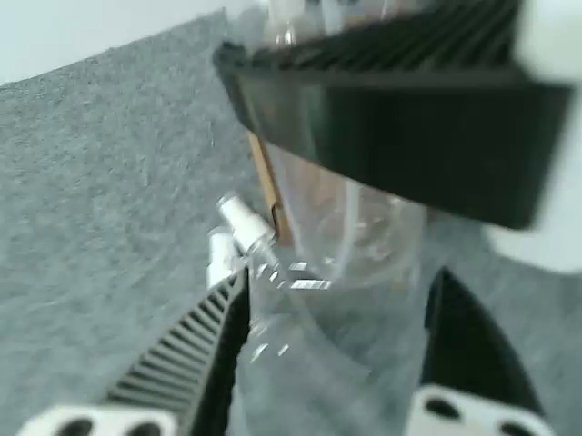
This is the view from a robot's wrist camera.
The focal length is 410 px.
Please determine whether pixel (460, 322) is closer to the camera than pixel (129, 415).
no
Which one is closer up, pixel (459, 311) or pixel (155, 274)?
pixel (459, 311)
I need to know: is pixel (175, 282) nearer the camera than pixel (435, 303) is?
no
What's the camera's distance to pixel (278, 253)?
about 26.4 centimetres
